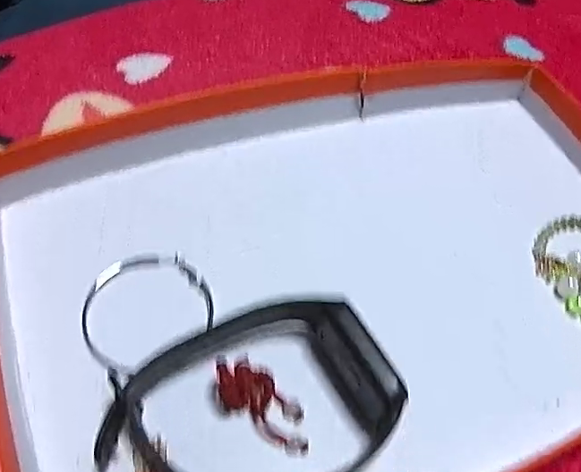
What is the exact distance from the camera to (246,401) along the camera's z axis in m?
0.177

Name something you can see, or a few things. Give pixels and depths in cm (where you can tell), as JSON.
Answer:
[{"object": "black wristband", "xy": [365, 366], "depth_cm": 16.8}, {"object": "silver hoop", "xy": [146, 307]}, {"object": "red charm", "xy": [253, 397], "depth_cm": 17.7}, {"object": "orange-rimmed white tray", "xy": [437, 84], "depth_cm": 28.4}]

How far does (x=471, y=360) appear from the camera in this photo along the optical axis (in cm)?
19.8

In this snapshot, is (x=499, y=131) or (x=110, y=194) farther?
(x=499, y=131)

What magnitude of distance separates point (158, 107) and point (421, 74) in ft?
0.438

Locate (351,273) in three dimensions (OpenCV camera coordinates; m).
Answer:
(0.024, 0.015, 0.219)

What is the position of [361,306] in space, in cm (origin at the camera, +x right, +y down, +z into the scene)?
(2.7, 2.7, 20.9)

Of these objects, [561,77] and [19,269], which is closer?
[19,269]

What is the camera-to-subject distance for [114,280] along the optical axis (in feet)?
0.682

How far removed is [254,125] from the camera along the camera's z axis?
260 mm

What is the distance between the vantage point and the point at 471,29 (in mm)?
368

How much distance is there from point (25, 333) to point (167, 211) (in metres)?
0.079

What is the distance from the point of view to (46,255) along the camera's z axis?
21.3 cm

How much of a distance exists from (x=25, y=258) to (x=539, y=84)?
28.7cm

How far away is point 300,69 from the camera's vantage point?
31.2cm

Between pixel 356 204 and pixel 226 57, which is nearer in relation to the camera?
pixel 356 204

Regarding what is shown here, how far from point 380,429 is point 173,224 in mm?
120

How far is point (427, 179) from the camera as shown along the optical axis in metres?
0.258
